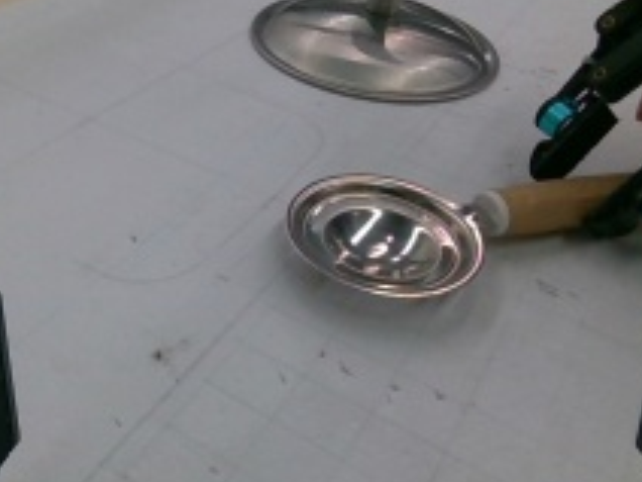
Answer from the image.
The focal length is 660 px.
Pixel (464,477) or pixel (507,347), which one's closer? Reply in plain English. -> The closer one is pixel (464,477).
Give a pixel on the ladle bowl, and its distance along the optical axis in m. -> (386,231), 0.254 m
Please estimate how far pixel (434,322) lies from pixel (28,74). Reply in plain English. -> ~0.238 m
